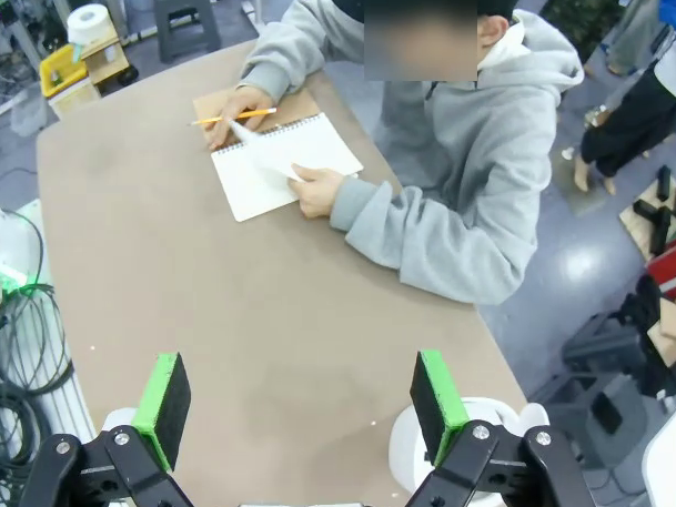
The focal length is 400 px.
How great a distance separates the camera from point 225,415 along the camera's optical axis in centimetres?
50.5

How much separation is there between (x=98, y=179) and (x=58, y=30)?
6.343 ft

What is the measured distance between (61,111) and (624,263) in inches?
117.57

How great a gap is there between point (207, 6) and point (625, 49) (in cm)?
269.7

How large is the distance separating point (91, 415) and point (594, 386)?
53.25 inches

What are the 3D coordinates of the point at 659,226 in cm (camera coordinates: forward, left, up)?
(172.3, -178.0, 16.3)

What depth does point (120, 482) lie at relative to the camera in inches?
3.12

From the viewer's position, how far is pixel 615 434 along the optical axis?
99.3cm

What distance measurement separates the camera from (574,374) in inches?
52.30

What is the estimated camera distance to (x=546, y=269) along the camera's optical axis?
65.04 inches

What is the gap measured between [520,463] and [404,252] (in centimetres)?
46.7

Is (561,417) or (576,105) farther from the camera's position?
(576,105)

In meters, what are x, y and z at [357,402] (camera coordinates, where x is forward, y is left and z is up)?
(0.526, -0.028, -0.203)

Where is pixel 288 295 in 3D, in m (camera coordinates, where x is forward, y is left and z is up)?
(0.574, 0.072, -0.060)

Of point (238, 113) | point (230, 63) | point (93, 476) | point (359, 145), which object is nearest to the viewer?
point (93, 476)

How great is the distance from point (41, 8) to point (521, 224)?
2.420 m

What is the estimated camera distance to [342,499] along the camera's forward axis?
18.68 inches

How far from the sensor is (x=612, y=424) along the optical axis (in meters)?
1.016

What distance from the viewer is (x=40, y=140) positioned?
64.5 cm

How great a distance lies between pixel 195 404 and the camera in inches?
19.93

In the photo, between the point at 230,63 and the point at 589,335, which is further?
the point at 589,335

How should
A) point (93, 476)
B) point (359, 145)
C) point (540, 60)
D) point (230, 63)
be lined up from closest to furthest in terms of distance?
point (93, 476)
point (540, 60)
point (359, 145)
point (230, 63)

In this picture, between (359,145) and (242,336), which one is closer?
(242,336)
